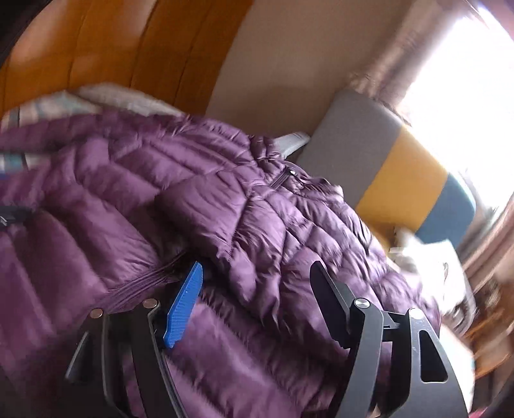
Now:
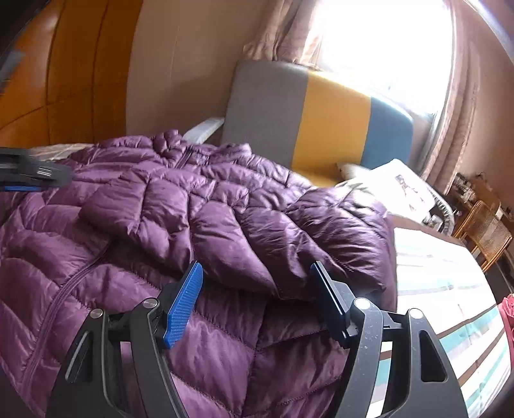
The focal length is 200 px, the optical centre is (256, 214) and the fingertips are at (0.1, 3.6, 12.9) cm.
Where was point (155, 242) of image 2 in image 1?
[242, 279]
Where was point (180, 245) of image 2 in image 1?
[268, 291]
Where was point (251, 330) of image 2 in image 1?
[307, 392]
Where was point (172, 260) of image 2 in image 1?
[255, 305]
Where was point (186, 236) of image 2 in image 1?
[276, 282]
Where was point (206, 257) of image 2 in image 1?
[292, 313]
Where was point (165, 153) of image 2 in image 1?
[263, 164]
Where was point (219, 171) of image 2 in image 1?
[314, 211]
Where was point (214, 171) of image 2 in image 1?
[310, 208]
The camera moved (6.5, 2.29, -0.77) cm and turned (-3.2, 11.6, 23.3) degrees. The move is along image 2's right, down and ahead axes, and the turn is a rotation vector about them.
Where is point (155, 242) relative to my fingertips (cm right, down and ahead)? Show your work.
Match in image 1: (242, 279)
Lens distortion: too large to triangulate
Estimated depth ≈ 14.9 cm
Right of the camera ≈ -8.3 cm
Down from the camera ≈ 2.4 cm
Offset = (right, down, depth) - fingertips = (-8.3, 2.4, 14.9) - (0.1, 3.6, 12.9) = (-8.4, -1.2, 2.0) cm
Between the fingers? no
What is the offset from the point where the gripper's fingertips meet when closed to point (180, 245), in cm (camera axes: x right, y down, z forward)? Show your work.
Match in image 1: (268, 291)
Lens distortion: too large to triangulate
Estimated depth ≈ 15.4 cm
Right of the camera ≈ -6.2 cm
Down from the camera ≈ 2.6 cm
Offset = (right, down, depth) - fingertips = (-6.2, 2.6, 15.4) - (0.1, 3.6, 12.9) = (-6.3, -1.0, 2.5) cm
Between the fingers? no
